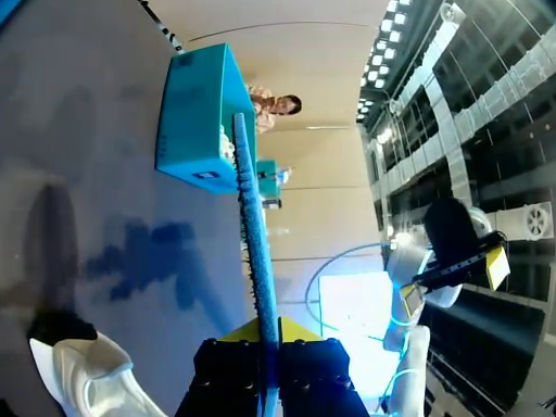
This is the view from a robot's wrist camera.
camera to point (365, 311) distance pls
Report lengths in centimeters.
Roughly 156.9 cm.

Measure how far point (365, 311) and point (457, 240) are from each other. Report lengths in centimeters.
Roughly 160.9 cm.

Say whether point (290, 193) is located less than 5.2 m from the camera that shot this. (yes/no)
Yes.

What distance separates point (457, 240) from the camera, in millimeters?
Roughly 223 mm.

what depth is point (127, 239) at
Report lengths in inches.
Roughly 12.2 in.

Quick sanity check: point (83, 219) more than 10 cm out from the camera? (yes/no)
Yes.

